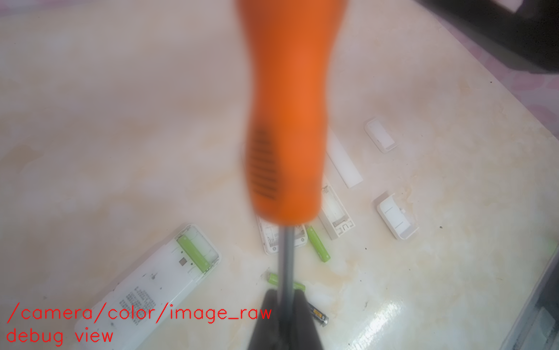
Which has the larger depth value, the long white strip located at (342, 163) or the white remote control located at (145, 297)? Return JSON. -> {"estimate": "long white strip"}
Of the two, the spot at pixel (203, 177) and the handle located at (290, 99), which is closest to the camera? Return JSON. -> {"estimate": "handle located at (290, 99)"}
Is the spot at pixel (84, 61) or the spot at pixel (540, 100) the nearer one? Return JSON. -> {"estimate": "spot at pixel (84, 61)"}
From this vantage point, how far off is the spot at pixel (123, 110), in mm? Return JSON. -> {"estimate_mm": 321}
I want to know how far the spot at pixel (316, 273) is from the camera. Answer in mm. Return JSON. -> {"estimate_mm": 294}
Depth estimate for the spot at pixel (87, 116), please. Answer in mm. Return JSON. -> {"estimate_mm": 308}
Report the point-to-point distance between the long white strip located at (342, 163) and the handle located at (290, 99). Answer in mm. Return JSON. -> {"estimate_mm": 322}
